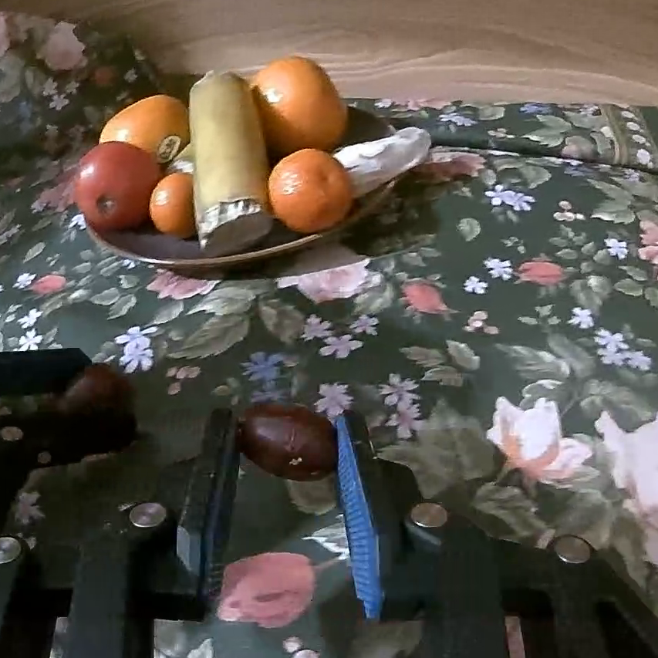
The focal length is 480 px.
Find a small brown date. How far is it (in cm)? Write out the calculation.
Position in the image: (288, 441)
Edges: (284, 479), (290, 404)
Size in the image = √((290 - 284)² + (479 - 404)²) = 75 px
Real size ≈ 1.9 cm
Distance = focal length · real size / size in the image = 480 · 1.9 / 75 = 12.2 cm
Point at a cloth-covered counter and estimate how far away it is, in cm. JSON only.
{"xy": [566, 339], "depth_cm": 16.6}
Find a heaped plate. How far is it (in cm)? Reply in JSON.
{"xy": [234, 260], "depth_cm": 20.7}
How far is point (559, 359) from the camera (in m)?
0.16
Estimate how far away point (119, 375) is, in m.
0.17
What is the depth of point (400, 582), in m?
0.07
